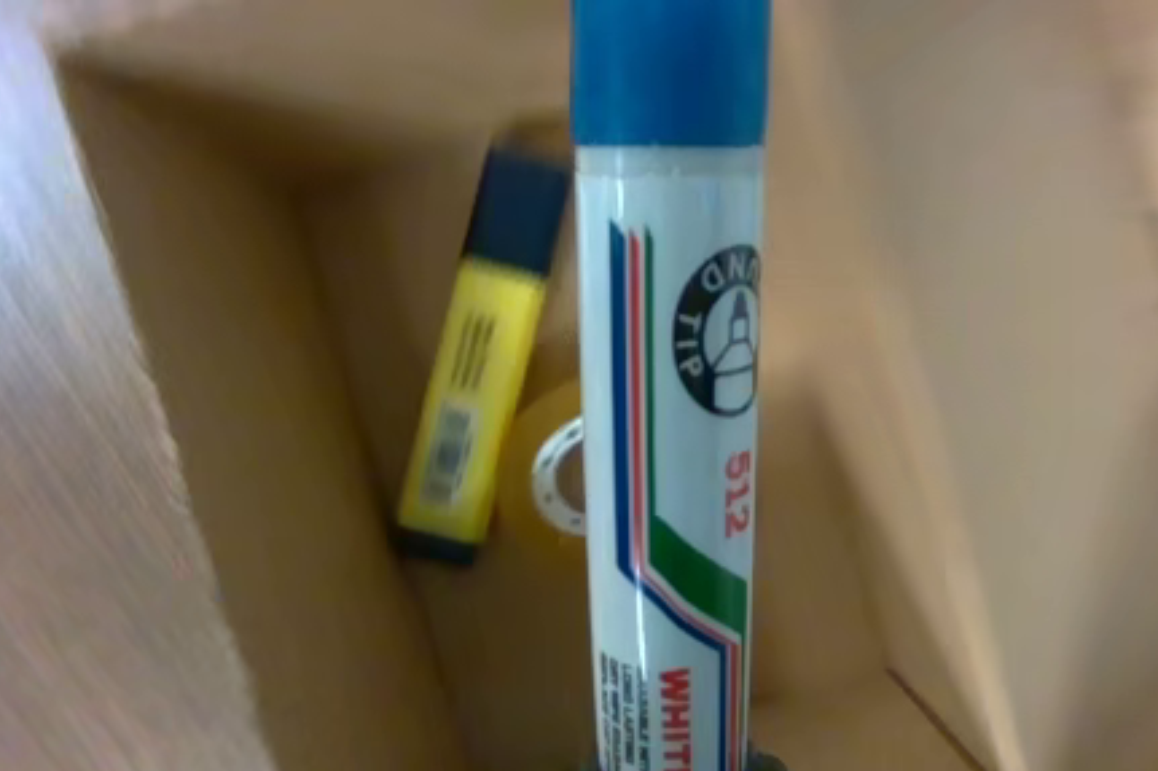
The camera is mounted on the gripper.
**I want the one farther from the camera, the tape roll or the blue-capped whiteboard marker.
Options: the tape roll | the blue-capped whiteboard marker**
the tape roll

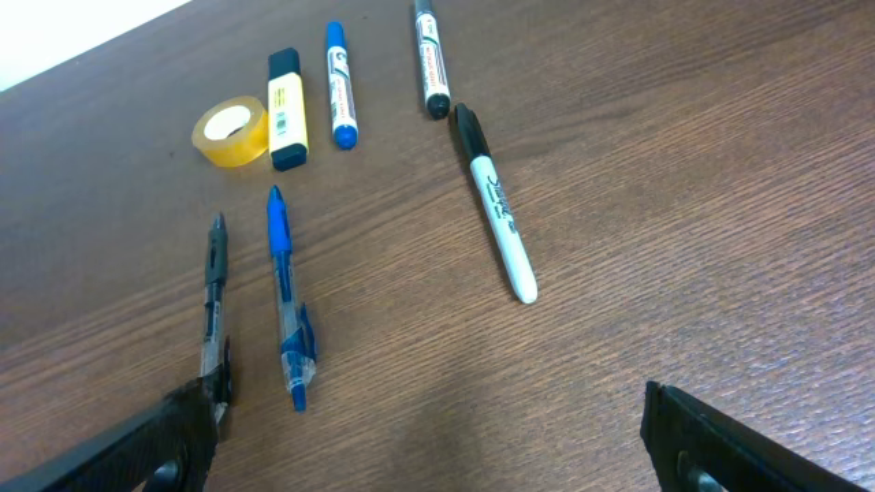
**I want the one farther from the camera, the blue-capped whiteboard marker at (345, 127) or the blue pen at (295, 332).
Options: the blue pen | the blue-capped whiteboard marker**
the blue-capped whiteboard marker

